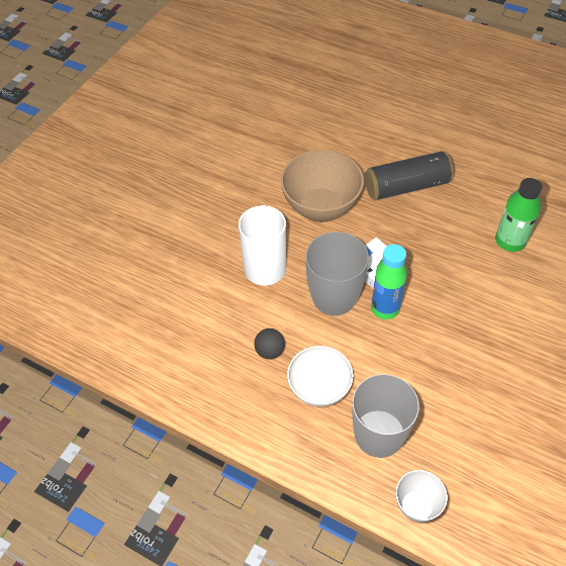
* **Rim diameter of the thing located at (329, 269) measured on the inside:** 83 mm
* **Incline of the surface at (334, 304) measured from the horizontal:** 82°
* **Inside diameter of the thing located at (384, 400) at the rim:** 77 mm
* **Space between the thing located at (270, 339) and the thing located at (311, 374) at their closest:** 21 mm
